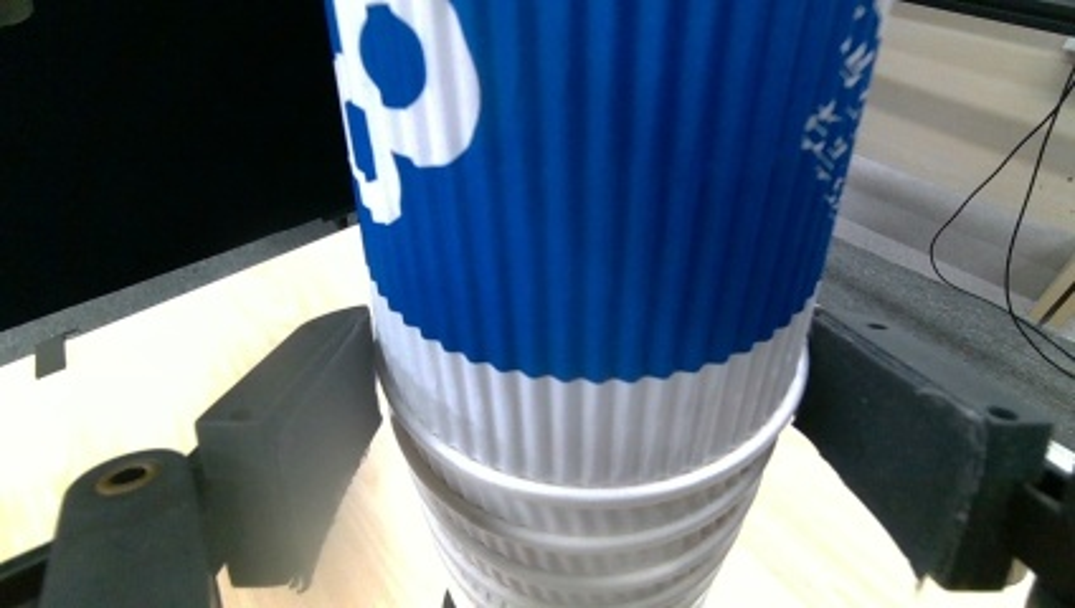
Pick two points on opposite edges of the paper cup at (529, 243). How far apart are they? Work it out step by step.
True span ≈ 5.0 cm
Opposite edges: (366, 243), (825, 243)
Apparent span = 825 - 366 = 459 px
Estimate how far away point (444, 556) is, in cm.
9.7
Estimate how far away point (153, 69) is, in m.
0.81
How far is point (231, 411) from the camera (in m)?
0.06
